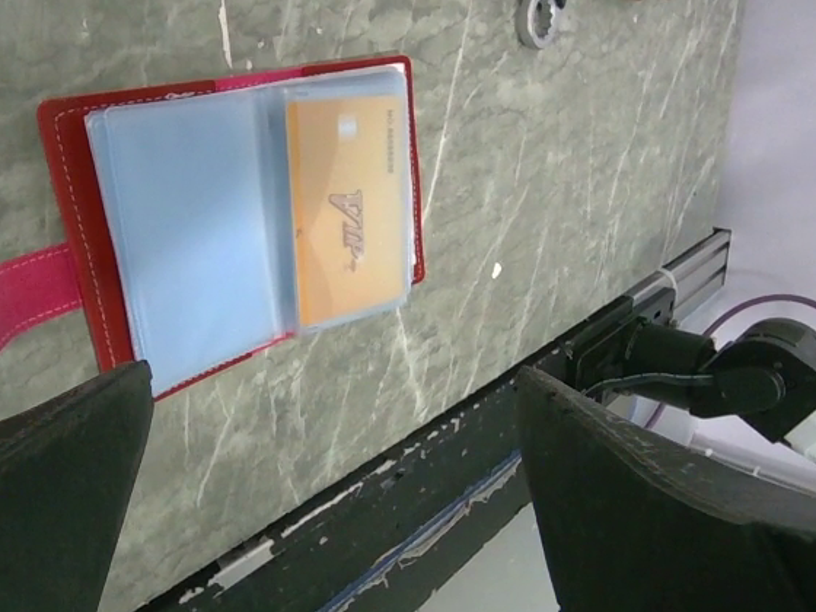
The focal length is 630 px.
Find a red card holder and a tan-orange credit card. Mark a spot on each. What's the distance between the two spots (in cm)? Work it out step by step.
Red card holder: at (60, 279), depth ≈ 19.1 cm
Tan-orange credit card: at (347, 131), depth ≈ 23.9 cm
Difference in the image plane ≈ 10.4 cm
Depth difference = 23.9 - 19.1 = 4.8 cm
Total distance = sqrt(difference in the image plane^2 + depth difference^2) = sqrt(10.4^2 + 4.8^2) = 11.5 cm
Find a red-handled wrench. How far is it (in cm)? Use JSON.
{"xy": [536, 26], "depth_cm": 34.3}
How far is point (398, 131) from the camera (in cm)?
25.4
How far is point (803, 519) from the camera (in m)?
0.063
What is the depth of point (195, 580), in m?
0.262
